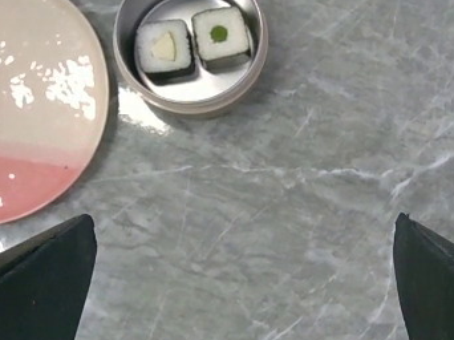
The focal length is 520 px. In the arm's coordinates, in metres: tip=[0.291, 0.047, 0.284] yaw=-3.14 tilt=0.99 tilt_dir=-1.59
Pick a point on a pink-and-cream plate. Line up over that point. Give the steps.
Pink-and-cream plate: pixel (25, 133)
Spot straight below the gripper: (246, 227)
Offset right in the image ~ -0.178 m
Offset up in the image ~ 0.074 m
Image right, in the arm's axes = (cos(yaw), sin(yaw)) = (cos(-3.14), sin(-3.14)) = (-1.000, -0.002)
Image up, in the arm's axes = (-sin(yaw), cos(yaw)) = (0.002, -1.000)
Move = offset right * image right + offset up * image up = -0.178 * (-1.000, -0.002) + 0.074 * (0.002, -1.000) = (0.178, -0.074) m
Goal = tip + move = (0.291, 0.047) + (0.178, -0.074) = (0.469, -0.027) m
Distance to move = sqrt(0.178**2 + (-0.074)**2) = 0.193 m
Already lined up (within 0.02 m)? 0.193 >= 0.02, so no
